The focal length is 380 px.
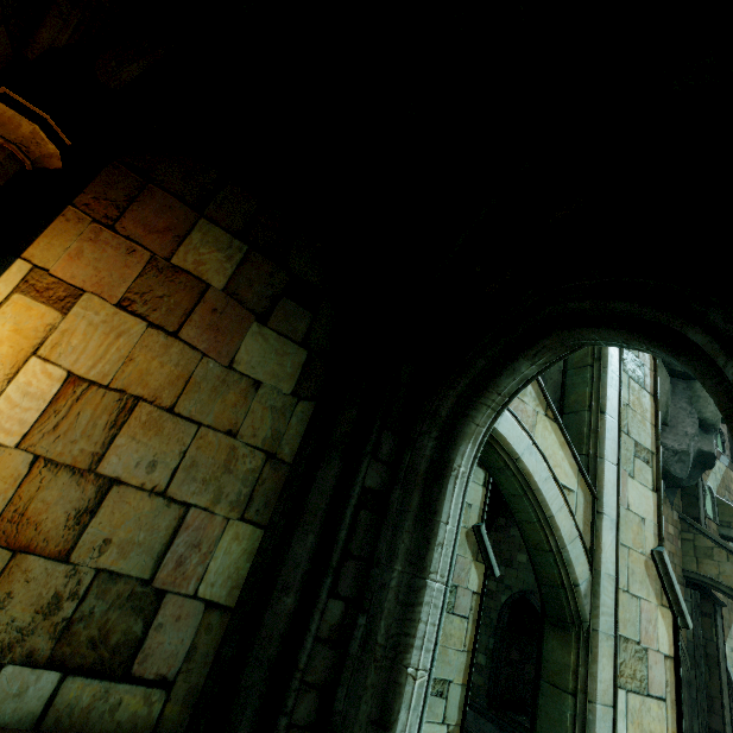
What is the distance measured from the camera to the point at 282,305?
4864mm

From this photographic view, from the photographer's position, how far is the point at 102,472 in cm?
351

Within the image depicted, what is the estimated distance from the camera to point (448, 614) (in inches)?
358

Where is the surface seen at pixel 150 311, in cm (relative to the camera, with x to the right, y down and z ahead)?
(-228, -57, 405)

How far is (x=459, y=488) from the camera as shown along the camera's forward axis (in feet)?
13.5

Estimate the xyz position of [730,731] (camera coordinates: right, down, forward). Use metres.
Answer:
(13.52, 13.56, 13.85)

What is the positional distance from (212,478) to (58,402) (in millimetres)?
1531

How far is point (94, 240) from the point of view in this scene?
394 centimetres

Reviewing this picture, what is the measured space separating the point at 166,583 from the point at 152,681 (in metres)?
0.77

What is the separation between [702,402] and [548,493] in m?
16.7

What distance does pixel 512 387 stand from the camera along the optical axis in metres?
4.20

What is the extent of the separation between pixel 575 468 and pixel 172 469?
19.3 feet

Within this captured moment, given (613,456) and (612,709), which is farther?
(613,456)

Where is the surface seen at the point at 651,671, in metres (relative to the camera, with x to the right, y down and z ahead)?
(4.49, 4.80, 5.88)

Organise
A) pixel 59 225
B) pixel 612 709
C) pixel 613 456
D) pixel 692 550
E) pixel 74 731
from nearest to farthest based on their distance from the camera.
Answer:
pixel 74 731
pixel 59 225
pixel 612 709
pixel 613 456
pixel 692 550

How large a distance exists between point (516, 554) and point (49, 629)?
67.5 ft

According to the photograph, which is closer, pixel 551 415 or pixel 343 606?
pixel 343 606

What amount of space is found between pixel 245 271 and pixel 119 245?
1.30 metres

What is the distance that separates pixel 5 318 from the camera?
135 inches

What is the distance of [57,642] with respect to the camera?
3.10 metres

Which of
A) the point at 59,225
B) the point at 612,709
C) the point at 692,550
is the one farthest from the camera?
the point at 692,550

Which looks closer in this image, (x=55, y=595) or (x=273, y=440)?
(x=55, y=595)

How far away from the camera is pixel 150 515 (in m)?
3.62
